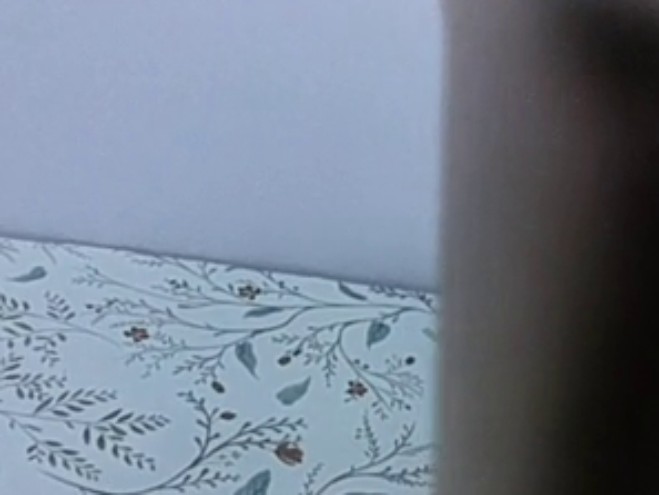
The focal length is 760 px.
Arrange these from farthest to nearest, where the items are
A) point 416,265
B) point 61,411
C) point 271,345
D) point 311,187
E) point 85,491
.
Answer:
point 416,265, point 311,187, point 271,345, point 61,411, point 85,491

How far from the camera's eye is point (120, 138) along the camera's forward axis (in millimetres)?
495

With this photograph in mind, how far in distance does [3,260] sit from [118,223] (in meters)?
0.087

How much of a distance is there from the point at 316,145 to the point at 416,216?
93 millimetres

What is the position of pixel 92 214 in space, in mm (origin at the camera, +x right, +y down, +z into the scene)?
(-169, -25, 523)

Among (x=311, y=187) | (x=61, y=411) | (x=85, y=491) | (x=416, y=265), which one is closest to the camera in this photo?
(x=85, y=491)

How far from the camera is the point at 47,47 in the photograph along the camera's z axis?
0.455 m

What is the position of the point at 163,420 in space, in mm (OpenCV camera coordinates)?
(-95, 95, 412)

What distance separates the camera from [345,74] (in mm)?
483

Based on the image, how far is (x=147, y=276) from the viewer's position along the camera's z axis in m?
0.519

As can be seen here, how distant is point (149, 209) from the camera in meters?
0.525

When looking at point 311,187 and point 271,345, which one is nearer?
point 271,345

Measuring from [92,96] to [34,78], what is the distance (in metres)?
0.041

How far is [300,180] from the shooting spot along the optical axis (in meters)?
0.525

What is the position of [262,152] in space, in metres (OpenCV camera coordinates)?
(-0.045, -0.064, 0.510)

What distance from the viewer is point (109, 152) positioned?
49.9cm

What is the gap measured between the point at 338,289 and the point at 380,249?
0.141 feet

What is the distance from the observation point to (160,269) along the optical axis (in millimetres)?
529

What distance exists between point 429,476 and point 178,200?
25.4 cm

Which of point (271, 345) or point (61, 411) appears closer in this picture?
point (61, 411)

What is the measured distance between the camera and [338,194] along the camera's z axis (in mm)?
532

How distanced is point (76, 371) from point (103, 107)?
0.171 meters
